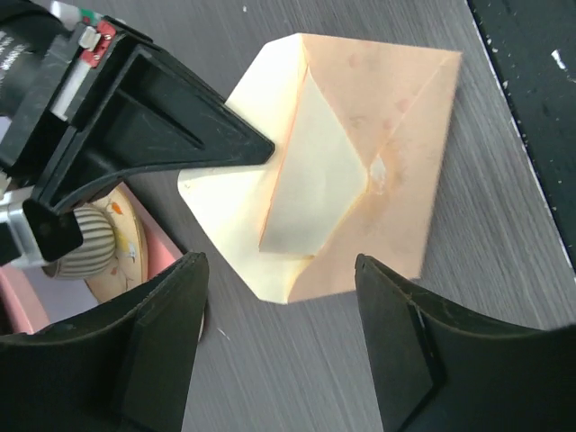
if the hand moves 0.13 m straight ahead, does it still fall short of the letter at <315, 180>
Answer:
no
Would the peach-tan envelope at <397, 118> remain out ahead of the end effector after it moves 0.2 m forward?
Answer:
no
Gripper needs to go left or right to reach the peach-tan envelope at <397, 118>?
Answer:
Going by the photo, right.
